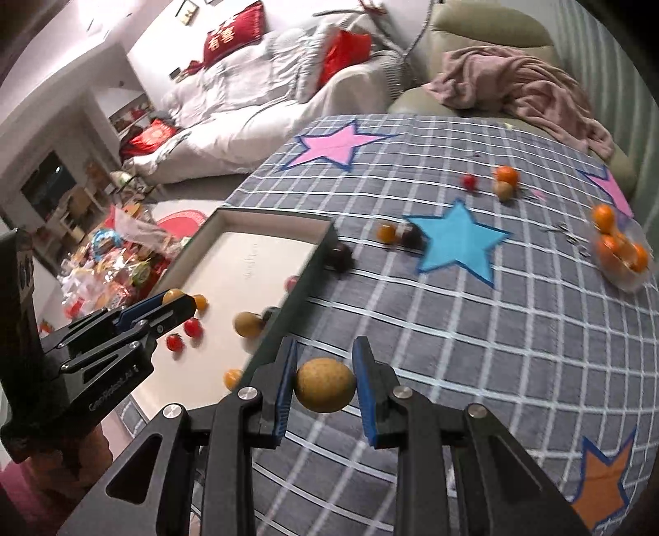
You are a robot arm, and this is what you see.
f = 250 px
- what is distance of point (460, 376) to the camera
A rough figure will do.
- 17 centimeters
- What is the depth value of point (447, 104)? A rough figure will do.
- 60 centimeters
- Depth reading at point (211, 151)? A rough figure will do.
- 131 centimeters
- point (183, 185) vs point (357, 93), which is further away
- point (183, 185)
